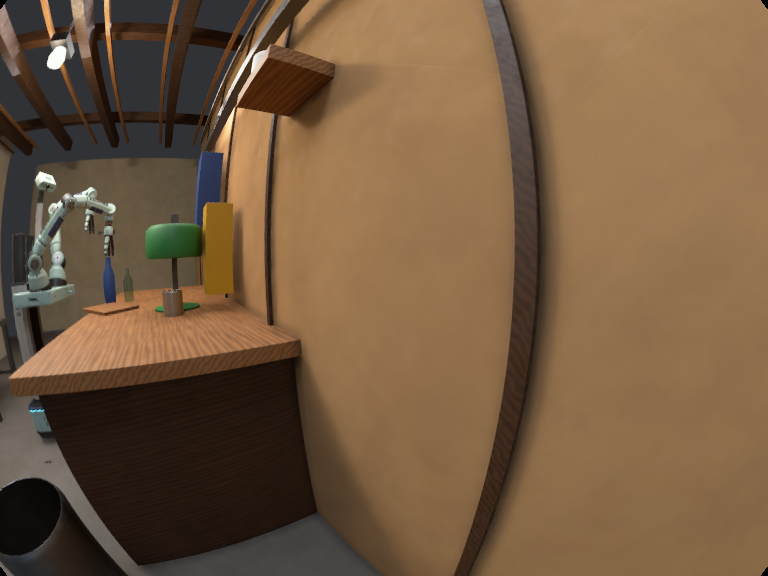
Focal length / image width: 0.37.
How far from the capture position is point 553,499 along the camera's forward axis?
281mm

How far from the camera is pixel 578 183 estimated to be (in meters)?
0.26

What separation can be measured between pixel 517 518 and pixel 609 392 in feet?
0.88

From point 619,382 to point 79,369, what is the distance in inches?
40.33

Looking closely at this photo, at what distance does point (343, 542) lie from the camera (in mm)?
792

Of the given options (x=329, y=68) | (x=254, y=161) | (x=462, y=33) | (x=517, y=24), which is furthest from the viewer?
(x=254, y=161)

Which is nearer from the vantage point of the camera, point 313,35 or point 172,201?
point 313,35

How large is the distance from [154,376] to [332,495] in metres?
0.69

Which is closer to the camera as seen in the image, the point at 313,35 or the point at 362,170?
the point at 362,170

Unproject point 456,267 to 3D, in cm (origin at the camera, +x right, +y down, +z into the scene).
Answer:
(10.4, -2.9, 39.9)

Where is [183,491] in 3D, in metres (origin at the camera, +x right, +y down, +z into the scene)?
(-0.643, 0.652, 0.589)

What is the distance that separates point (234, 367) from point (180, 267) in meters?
5.19

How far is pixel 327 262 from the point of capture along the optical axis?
2.161ft

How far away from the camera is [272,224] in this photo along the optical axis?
0.92 meters

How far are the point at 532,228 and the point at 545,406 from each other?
22.4 cm

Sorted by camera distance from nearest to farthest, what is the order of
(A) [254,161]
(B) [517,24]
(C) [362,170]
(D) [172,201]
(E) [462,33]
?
(B) [517,24], (E) [462,33], (C) [362,170], (A) [254,161], (D) [172,201]

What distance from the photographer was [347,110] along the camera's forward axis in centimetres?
56.5

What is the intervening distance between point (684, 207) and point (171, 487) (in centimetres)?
126.9

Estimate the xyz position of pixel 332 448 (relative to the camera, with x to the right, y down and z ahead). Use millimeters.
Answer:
(-151, 472, 740)

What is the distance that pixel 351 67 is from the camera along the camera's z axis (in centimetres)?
54.5

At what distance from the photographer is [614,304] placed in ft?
0.79

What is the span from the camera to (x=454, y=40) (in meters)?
0.34

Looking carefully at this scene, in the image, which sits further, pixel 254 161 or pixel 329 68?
pixel 254 161
